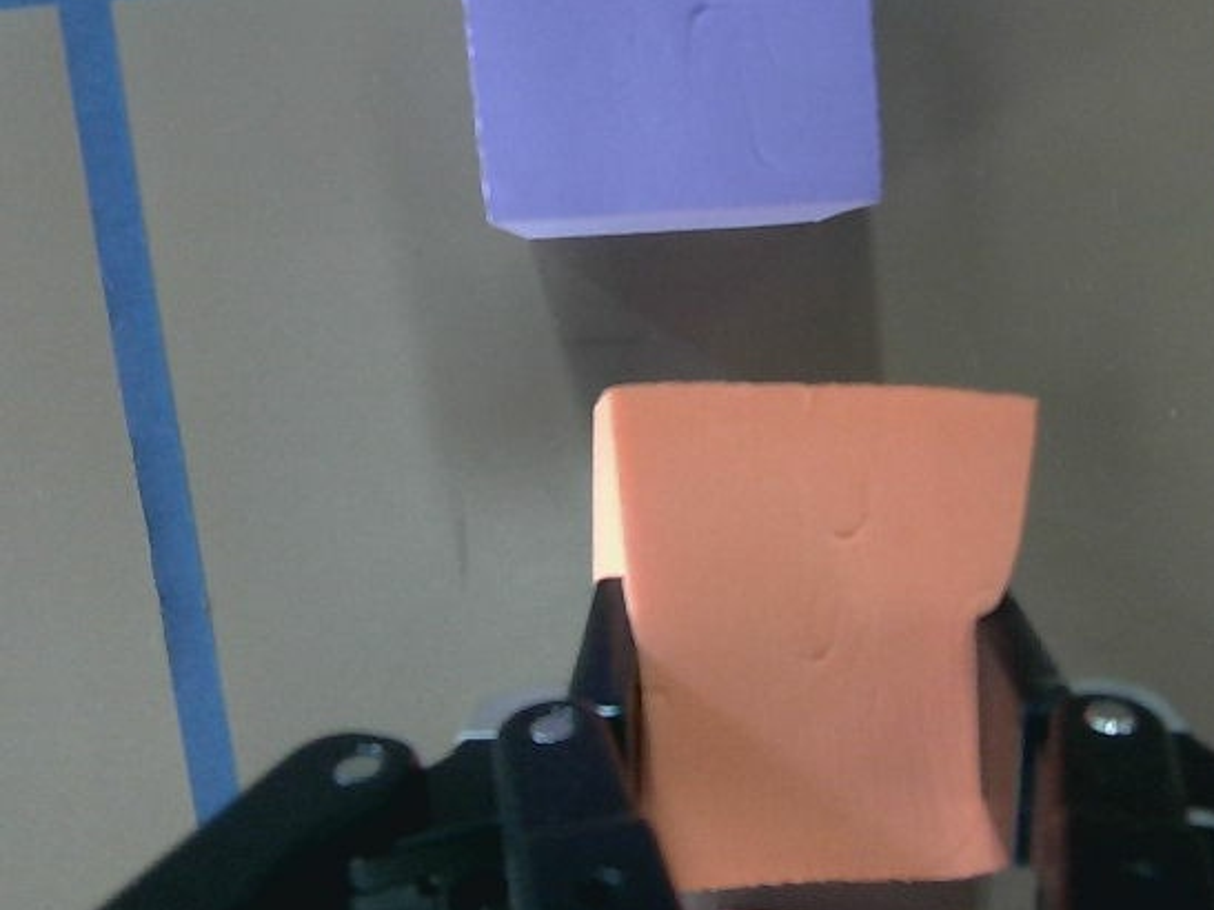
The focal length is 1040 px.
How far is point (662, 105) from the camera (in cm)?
15.7
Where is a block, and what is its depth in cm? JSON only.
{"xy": [669, 18], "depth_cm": 15.6}
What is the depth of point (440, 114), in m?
0.216
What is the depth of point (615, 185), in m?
0.159
